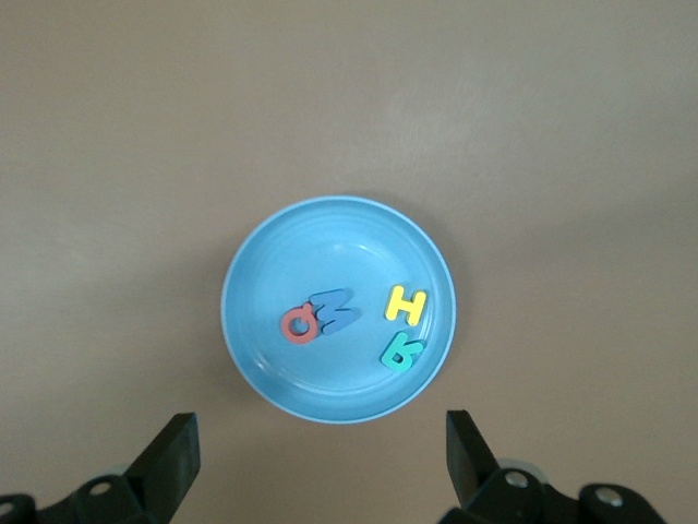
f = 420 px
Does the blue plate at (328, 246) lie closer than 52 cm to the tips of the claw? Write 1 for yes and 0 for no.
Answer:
1
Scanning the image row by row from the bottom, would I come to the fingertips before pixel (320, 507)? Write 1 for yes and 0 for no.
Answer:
0
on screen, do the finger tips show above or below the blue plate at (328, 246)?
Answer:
below
